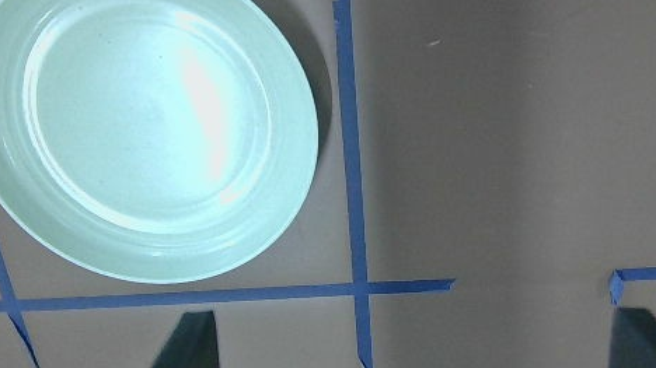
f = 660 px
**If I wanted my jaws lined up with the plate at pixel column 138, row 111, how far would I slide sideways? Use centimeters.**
For the plate at pixel column 138, row 111: 15 cm to the left.

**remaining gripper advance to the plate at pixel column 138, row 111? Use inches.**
That'd be 9 in.

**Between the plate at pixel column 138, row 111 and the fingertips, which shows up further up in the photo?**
The plate at pixel column 138, row 111 is further up in the photo.

